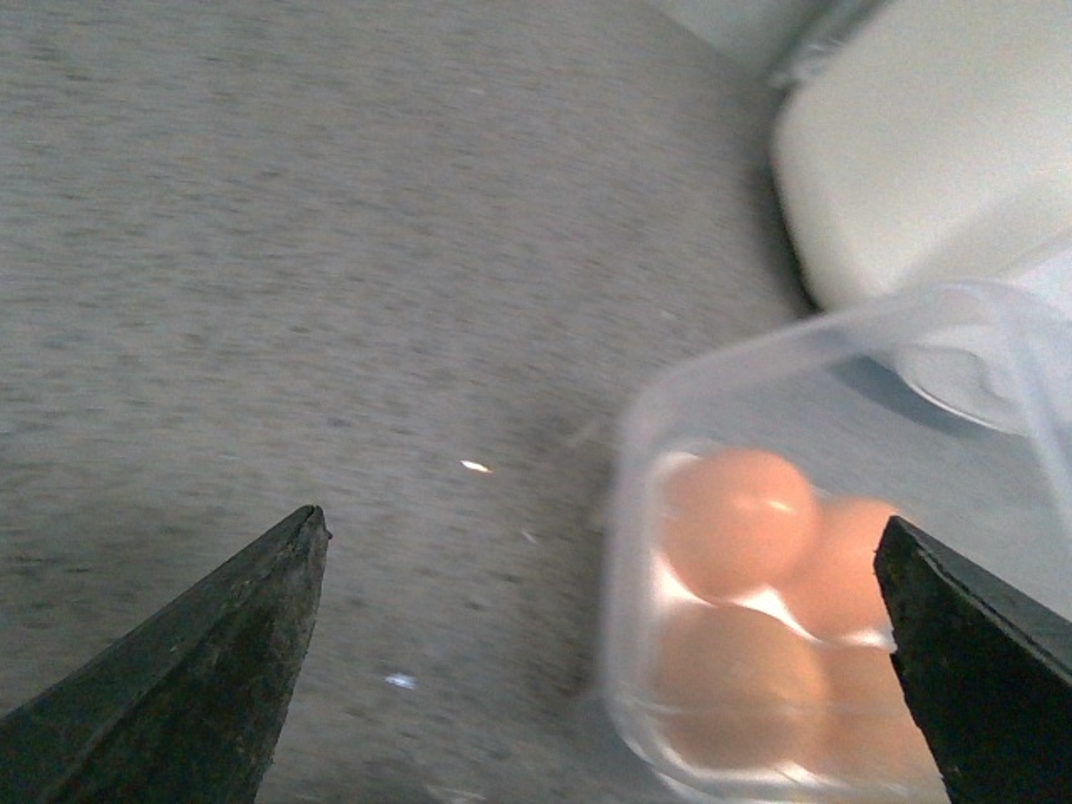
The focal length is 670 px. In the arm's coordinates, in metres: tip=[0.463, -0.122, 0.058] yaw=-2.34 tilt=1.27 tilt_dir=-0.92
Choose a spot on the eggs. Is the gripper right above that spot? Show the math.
Eggs: at (737, 521)
Where the gripper would land: (408, 696)
Error right in the image ≈ 0.064 m
Error up in the image ≈ 0.039 m
Image right, in the arm's axes = (cos(yaw), sin(yaw)) = (cos(-2.34), sin(-2.34)) = (-0.696, -0.718)
Image up, in the arm's axes = (-sin(yaw), cos(yaw)) = (0.718, -0.696)
Move = error right × image right + error up × image up = 0.064 × (-0.696, -0.718) + 0.039 × (0.718, -0.696) = (-0.017, -0.073) m
Goal = tip + move = (0.463, -0.122) + (-0.017, -0.073) = (0.446, -0.195) m
Length of the move = √((-0.017)² + (-0.073)²) = 0.075 m
Lined up (within 0.02 m)? 0.075 ≥ 0.02, so no
